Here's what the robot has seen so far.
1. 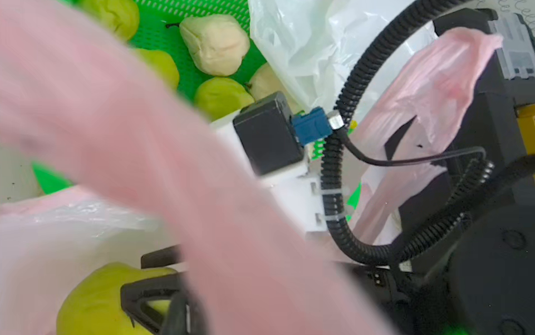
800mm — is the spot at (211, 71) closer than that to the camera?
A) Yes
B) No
A)
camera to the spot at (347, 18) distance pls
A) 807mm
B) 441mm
B)
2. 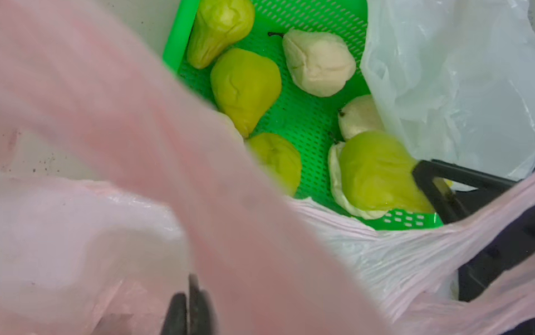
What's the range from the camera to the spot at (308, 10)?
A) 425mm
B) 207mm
A)
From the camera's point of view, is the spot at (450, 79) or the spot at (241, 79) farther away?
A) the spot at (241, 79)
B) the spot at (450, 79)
B)
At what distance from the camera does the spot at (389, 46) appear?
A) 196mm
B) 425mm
B)
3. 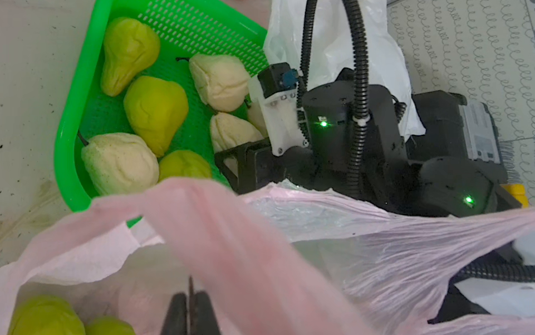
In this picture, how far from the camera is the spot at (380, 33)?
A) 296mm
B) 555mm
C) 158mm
B)
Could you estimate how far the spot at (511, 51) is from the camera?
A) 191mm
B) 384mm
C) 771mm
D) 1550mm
C)
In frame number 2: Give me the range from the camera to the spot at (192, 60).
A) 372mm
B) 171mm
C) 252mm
A)
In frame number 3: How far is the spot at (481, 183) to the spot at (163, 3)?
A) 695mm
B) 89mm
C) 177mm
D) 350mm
D)
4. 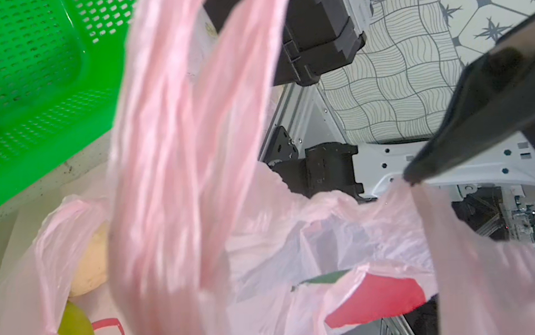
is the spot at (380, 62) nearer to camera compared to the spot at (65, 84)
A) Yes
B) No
B)
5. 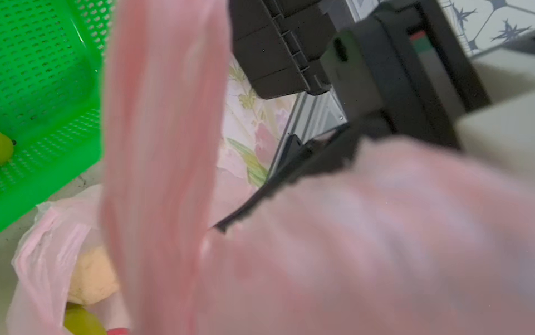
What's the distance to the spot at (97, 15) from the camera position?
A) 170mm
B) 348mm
B)
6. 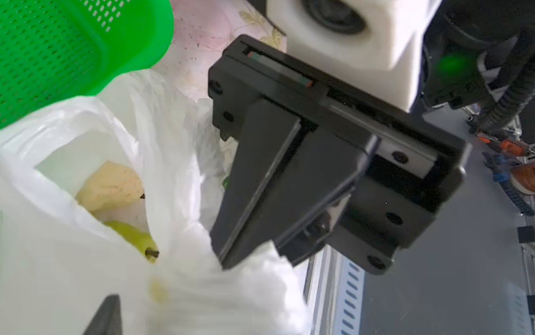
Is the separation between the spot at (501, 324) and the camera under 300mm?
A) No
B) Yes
A)
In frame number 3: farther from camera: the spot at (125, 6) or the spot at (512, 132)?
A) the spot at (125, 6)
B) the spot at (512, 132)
B)
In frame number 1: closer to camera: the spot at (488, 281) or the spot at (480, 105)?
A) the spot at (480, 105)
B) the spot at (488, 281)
B)
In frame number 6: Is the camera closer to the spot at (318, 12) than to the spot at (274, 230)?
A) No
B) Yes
B)
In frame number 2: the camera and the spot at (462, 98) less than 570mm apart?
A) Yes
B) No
A)
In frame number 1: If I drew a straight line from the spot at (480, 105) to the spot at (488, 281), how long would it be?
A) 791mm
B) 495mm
B)
